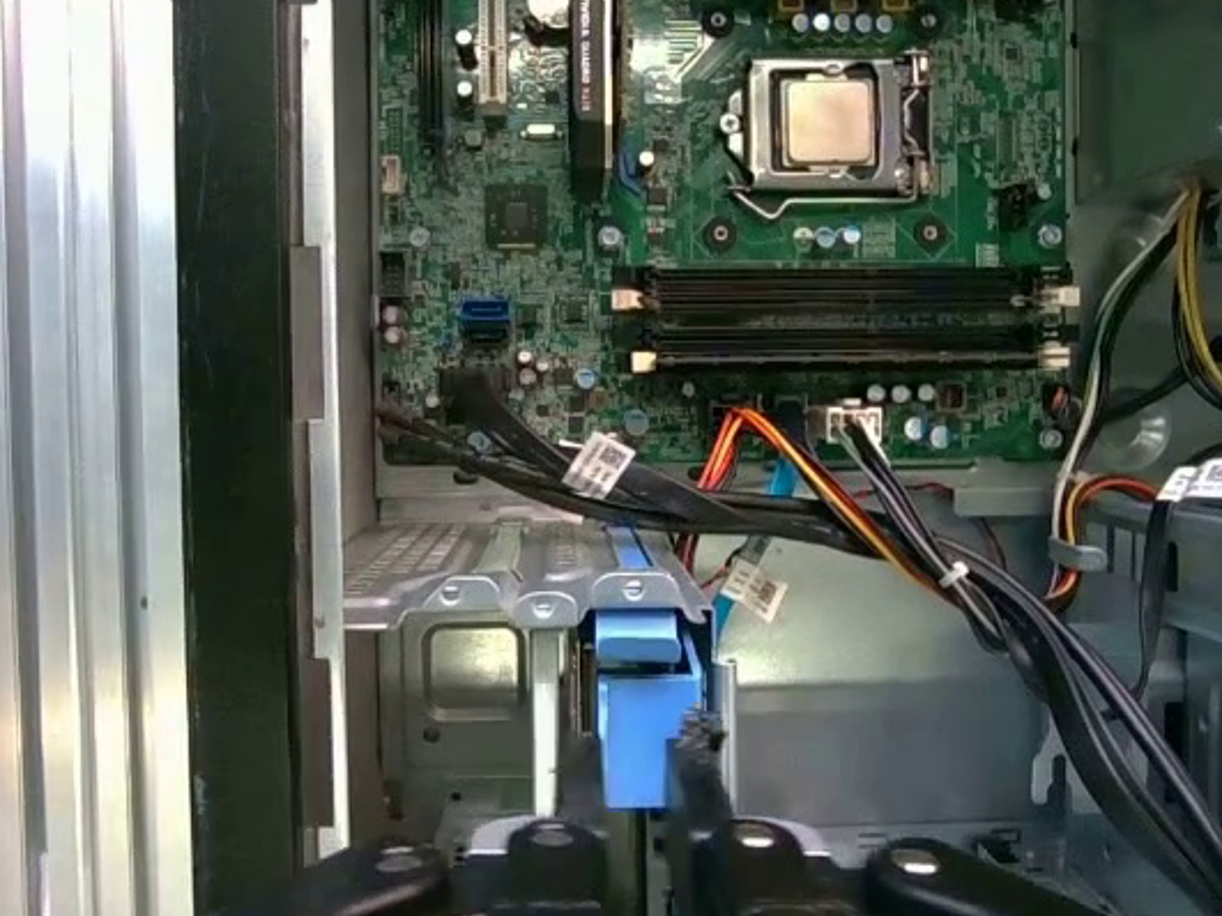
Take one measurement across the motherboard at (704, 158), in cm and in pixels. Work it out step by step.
Actual span ≈ 24.5 cm
Endpoints: (376, 158), (1064, 158)
Span in pixels = 1064 − 376 = 688 px
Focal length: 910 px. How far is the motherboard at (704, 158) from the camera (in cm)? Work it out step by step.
Distance = focal length × actual span ÷ span in pixels = 910 × 24.5 ÷ 688 = 32.4 cm
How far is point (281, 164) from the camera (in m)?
0.162
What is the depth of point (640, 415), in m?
0.315
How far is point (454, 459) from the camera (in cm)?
27.2
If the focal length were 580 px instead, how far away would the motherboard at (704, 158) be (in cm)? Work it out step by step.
Distance = focal length × actual span ÷ span in pixels = 580 × 24.5 ÷ 688 = 20.7 cm
